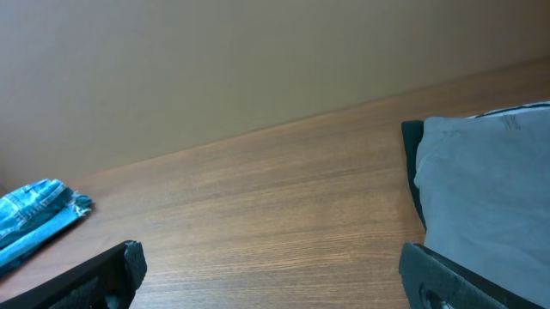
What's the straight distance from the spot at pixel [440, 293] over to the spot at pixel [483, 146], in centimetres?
32.2 cm
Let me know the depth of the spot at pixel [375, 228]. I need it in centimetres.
31.3 cm
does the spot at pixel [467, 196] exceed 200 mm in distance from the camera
yes
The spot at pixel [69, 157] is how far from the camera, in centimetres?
76.1 cm
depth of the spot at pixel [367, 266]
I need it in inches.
10.9 in
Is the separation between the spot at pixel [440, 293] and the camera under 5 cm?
no
